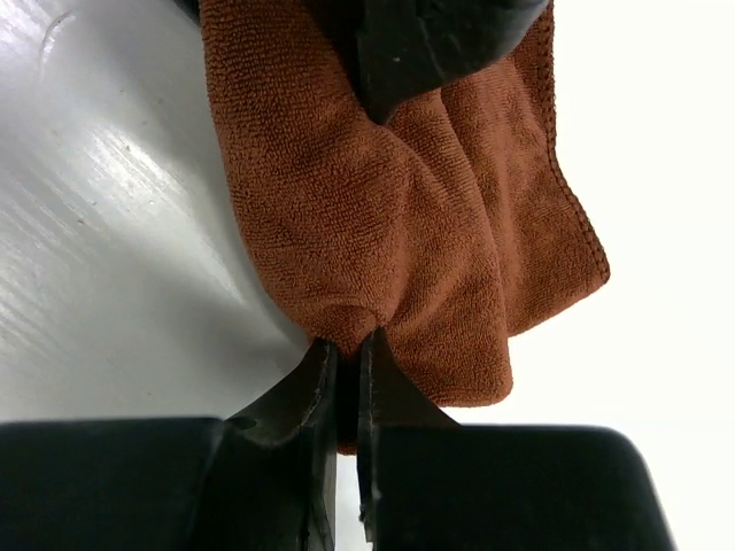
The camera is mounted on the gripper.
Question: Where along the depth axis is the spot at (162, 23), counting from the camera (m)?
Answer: 0.135m

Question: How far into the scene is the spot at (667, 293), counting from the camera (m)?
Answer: 0.258m

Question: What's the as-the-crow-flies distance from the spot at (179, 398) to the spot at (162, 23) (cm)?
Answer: 11.7cm

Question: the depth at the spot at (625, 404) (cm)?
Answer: 25.2cm

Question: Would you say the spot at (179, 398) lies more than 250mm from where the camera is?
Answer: no

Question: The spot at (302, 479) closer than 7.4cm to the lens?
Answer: yes

